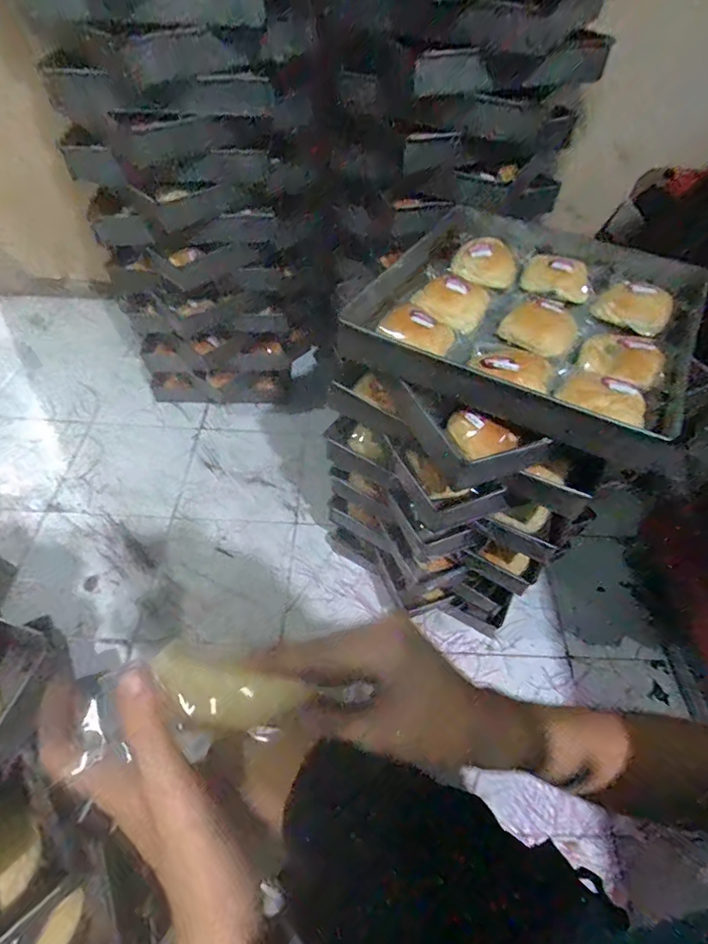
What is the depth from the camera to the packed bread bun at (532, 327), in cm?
69.0
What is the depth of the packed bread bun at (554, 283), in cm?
77.2
